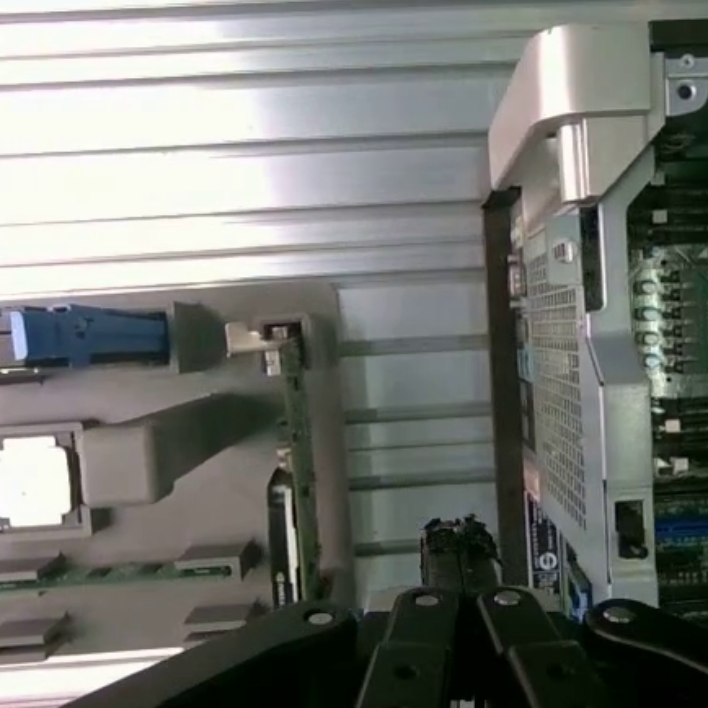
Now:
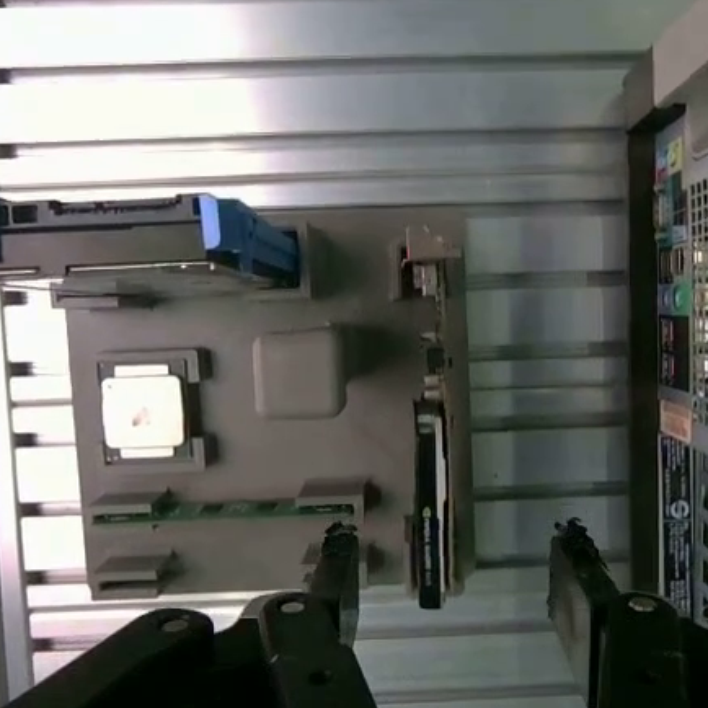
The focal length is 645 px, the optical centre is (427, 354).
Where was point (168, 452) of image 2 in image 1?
[57, 520]
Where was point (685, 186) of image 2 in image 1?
[525, 262]
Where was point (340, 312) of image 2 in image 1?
[219, 383]
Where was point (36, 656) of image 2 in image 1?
out of view
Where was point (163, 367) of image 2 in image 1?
[50, 439]
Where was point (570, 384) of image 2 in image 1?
[444, 442]
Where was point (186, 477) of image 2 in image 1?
[75, 542]
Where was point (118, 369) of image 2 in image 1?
[7, 442]
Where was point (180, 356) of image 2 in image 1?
[66, 428]
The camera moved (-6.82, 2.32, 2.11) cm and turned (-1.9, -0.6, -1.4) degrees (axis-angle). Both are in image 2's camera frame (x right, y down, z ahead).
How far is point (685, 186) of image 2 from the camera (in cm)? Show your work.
Match in image 1: (525, 262)
Lens distortion: small
Without the rotation = (525, 262) rotated by (1.9, 0.6, 1.4) degrees = (535, 242)
Disparity in x = 535 - 685 = -150 px
Pixels from centre = 535 - 427 = 108 px
Depth = (focal length · move right - pixels from centre · move ahead) / disparity = (645 · (-6.82) - 108 · 2.11) / (-150) = (-4398.9 - 227.88) / (-150) = -4626.78 / (-150) = 30.8 cm
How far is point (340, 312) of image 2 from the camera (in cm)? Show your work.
Match in image 1: (219, 383)
Lens distortion: small
Without the rotation = (219, 383) rotated by (1.9, 0.6, 1.4) degrees = (226, 357)
Disparity in x = 226 - 340 = -114 px
Pixels from centre = 226 - 427 = -201 px
Depth = (focal length · move right - pixels from centre · move ahead) / disparity = (645 · (-6.82) - (-201) · 2.11) / (-114) = (-4398.9 - (-424.11)) / (-114) = -3974.79 / (-114) = 34.9 cm
